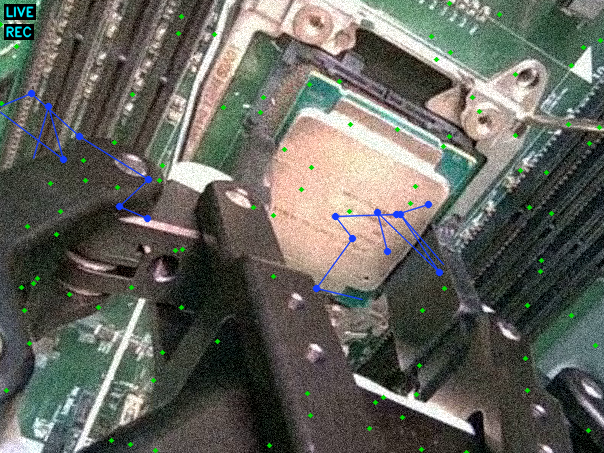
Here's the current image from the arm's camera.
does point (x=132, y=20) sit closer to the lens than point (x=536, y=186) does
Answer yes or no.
yes
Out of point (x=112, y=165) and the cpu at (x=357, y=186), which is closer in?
point (x=112, y=165)
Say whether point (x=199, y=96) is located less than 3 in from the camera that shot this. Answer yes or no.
no
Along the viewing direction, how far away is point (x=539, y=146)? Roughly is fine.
6 in
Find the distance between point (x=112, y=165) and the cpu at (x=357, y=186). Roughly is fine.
2 in
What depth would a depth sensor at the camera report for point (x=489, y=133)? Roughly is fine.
6 in
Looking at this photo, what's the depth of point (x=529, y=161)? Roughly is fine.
6 in
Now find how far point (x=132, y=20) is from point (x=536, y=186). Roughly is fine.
4 in
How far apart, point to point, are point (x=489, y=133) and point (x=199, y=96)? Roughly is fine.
3 in
